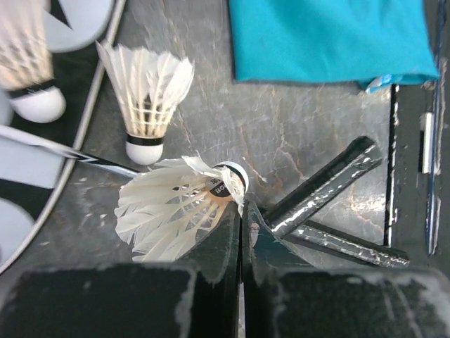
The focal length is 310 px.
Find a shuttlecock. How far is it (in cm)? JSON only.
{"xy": [150, 77], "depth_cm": 18.9}
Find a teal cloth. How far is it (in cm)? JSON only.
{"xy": [306, 40], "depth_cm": 26.7}
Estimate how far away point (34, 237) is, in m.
0.203
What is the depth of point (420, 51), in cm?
30.1
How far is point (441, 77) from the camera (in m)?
0.347
